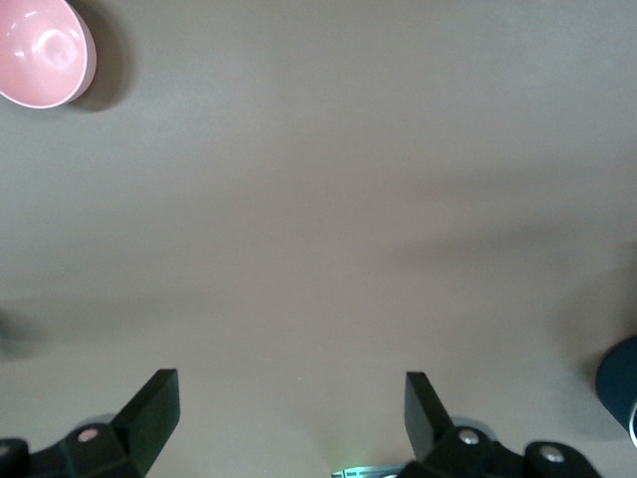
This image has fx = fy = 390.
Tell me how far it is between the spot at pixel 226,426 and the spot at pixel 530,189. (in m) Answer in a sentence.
Measured point to point, the spot at pixel 226,426 and the spot at pixel 530,189 are 0.601 m apart.

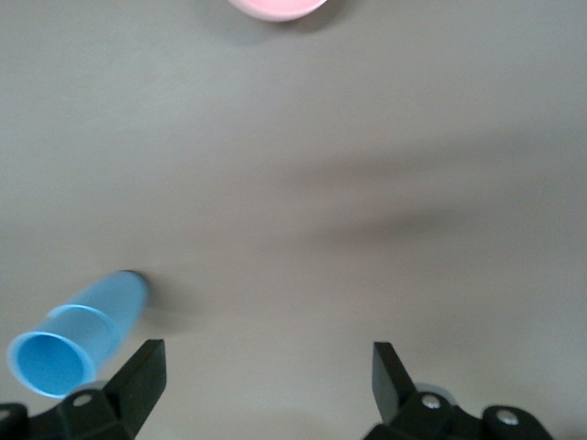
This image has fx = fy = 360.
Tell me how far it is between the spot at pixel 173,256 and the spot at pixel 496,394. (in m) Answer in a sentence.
Measured point to point, the spot at pixel 173,256 and the spot at pixel 496,394 are 0.518 m apart.

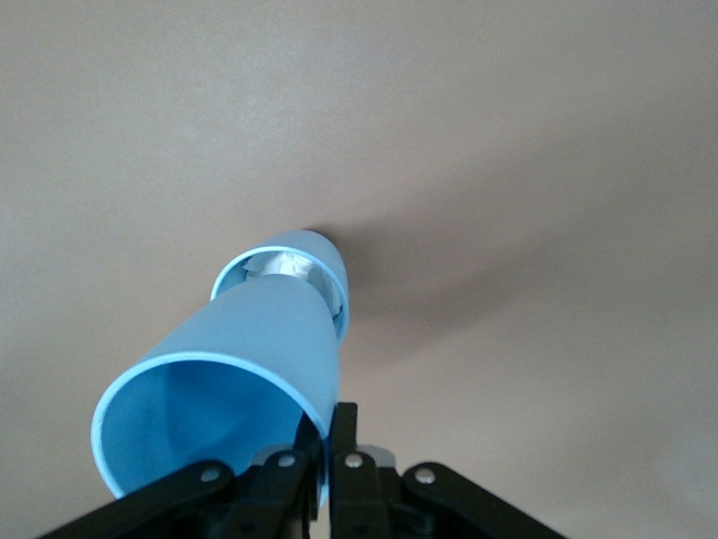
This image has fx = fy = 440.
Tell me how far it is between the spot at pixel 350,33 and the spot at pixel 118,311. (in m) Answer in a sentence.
Measured point to point, the spot at pixel 350,33 and the spot at pixel 118,311 are 0.286 m apart.

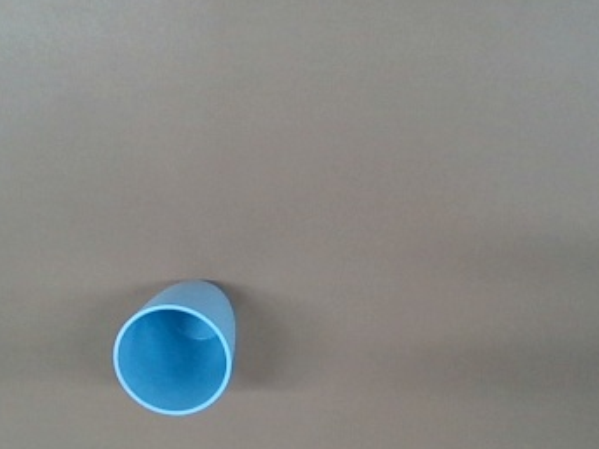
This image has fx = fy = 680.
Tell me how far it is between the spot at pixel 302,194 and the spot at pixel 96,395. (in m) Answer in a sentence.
Measured point to point, the spot at pixel 302,194 and the spot at pixel 96,395 are 0.244 m apart.

